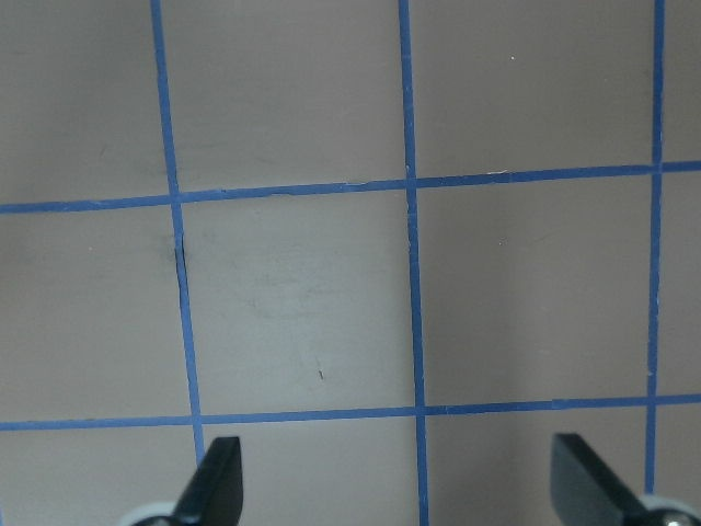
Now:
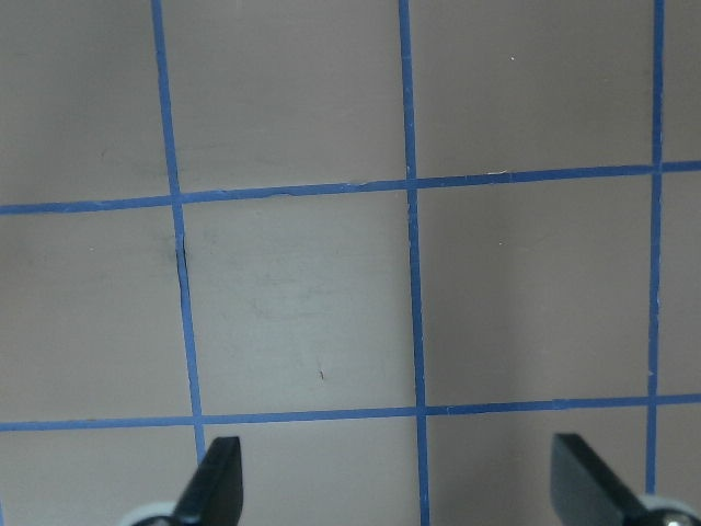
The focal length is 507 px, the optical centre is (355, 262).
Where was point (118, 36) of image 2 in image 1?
[117, 35]
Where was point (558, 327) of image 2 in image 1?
[557, 327]
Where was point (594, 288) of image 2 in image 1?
[593, 288]
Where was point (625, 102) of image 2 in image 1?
[625, 102]
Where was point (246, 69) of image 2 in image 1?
[246, 68]
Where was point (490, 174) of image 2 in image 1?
[489, 174]
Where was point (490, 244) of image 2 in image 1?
[489, 244]
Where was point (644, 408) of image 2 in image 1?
[643, 408]
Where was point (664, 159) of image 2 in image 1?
[664, 159]
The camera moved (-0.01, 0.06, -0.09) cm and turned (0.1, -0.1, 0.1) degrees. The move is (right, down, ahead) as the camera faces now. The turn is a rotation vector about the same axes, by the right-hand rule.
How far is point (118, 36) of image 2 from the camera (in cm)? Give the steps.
Same point in image 1: (117, 35)
Lens distortion: small
Corrected for the turn = (117, 35) rotated by (-0.1, 0.1, -0.1) degrees = (118, 37)
Disparity in y = 37 - 36 = 1 px, too small to triangulate
Depth by eye ≈ 50.1 cm
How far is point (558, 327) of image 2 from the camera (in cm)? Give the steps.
Same point in image 1: (557, 327)
Lens distortion: small
Corrected for the turn = (557, 327) rotated by (-0.1, 0.1, -0.1) degrees = (558, 328)
Disparity in y = 328 - 327 = 1 px, too small to triangulate
Depth by eye ≈ 52.2 cm
